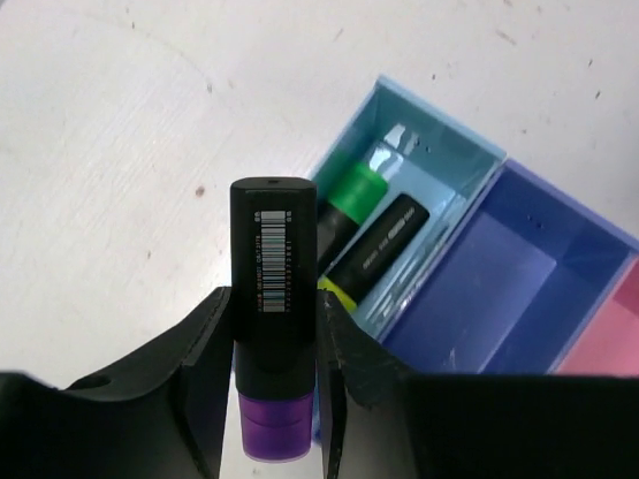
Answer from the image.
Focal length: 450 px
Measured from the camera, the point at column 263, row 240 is 5.0 inches away.
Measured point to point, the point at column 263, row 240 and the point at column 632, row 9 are 12.6 inches apart.
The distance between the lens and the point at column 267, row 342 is 5.4 inches.
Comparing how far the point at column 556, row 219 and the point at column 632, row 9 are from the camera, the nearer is the point at column 556, row 219.
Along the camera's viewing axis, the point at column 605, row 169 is 11.6 inches out.
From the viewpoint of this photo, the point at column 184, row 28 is 12.7 inches away.
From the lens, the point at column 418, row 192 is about 11.7 inches away.
